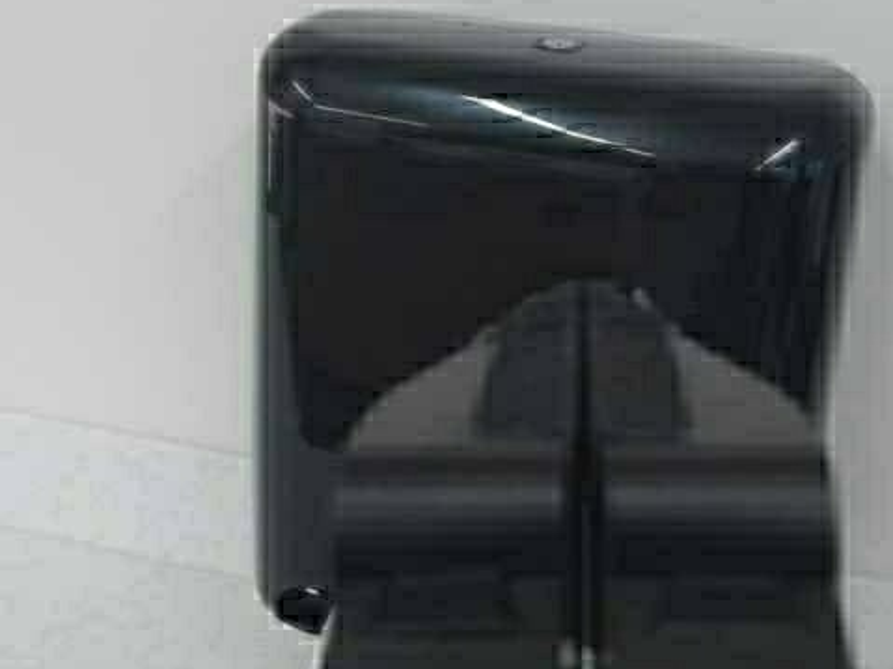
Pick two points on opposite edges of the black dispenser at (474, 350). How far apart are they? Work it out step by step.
Real size ≈ 29.2 cm
Endpoints: (258, 350), (828, 350)
Apparent size = 828 − 258 = 570 px
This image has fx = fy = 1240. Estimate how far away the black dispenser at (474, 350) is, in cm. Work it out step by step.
Distance = focal length × real size / apparent size = 1240 × 29.2 / 570 = 63.5 cm
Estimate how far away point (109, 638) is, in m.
0.799
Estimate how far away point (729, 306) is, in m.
0.582
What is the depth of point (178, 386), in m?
0.843
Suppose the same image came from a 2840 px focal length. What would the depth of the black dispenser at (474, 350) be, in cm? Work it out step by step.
Distance = focal length × real size / apparent size = 2840 × 29.2 / 570 = 145.5 cm
